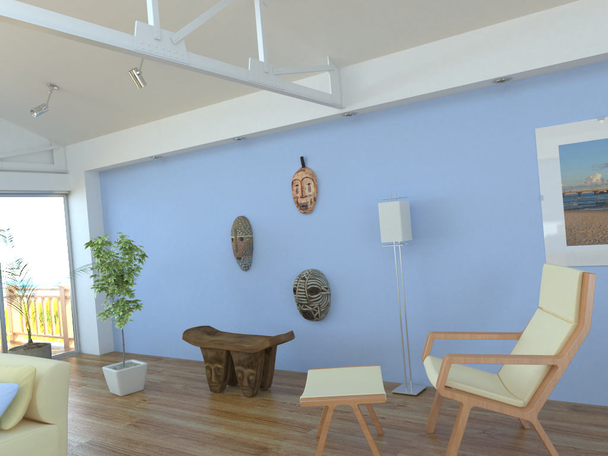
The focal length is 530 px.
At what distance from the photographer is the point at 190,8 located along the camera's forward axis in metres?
3.74

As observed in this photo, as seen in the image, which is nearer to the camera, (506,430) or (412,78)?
(506,430)

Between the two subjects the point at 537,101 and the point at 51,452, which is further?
the point at 537,101

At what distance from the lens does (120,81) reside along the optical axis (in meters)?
4.82

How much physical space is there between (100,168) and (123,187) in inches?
14.0

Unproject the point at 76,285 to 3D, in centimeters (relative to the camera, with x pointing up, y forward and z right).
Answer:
(-71, 649, -280)

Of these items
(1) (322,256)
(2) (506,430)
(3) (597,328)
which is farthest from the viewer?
(1) (322,256)

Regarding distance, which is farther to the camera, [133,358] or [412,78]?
[133,358]

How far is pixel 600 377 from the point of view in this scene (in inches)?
134

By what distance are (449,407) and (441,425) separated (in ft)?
1.10

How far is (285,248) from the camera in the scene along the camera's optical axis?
15.9 ft

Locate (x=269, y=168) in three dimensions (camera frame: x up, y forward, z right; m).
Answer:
(0.55, 4.90, -0.32)

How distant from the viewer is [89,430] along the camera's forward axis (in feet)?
12.3

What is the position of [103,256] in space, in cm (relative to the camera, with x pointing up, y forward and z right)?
(-24, 436, -166)

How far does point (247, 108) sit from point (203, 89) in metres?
0.43

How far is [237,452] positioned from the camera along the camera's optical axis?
3160mm

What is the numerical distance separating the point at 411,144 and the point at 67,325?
4754mm

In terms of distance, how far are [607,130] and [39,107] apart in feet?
15.6

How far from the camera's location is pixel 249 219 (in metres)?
5.08

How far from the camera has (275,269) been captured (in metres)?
4.92

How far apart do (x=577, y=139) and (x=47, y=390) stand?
3.58 meters

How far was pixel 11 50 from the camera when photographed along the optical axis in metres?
4.56

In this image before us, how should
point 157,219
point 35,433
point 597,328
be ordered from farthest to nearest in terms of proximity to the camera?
point 157,219 > point 597,328 > point 35,433
